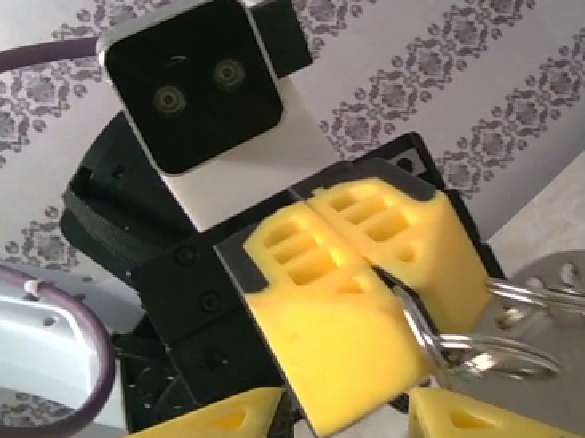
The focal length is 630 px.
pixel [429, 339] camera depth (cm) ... 11
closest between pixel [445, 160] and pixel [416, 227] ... pixel [416, 227]
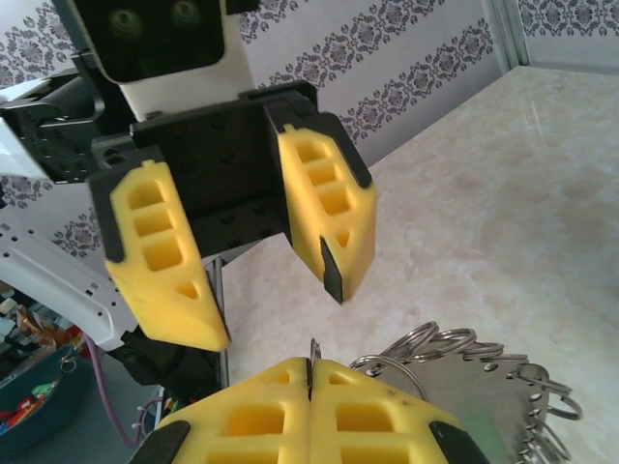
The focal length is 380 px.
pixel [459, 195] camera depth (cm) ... 55
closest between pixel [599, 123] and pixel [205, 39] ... pixel [205, 39]
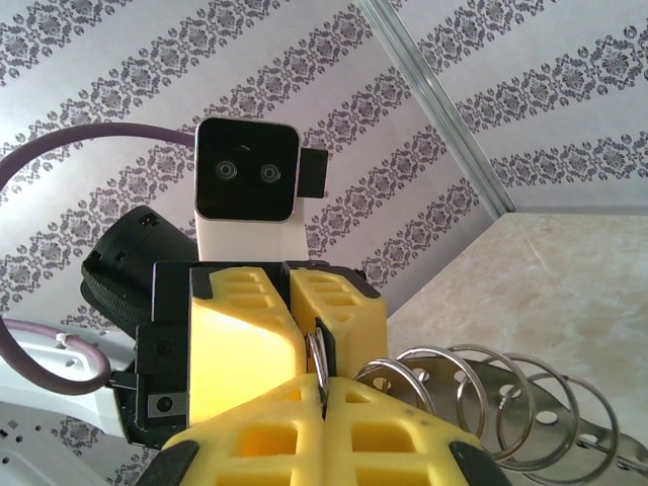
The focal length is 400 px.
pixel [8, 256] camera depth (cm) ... 65
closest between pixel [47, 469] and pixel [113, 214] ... pixel [47, 469]
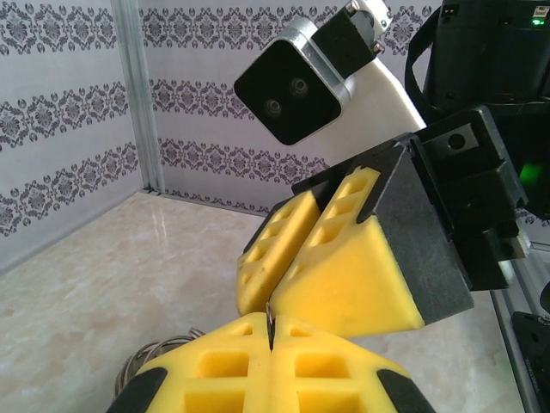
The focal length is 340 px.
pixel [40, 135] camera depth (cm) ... 58
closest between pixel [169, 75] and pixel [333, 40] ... pixel [333, 40]
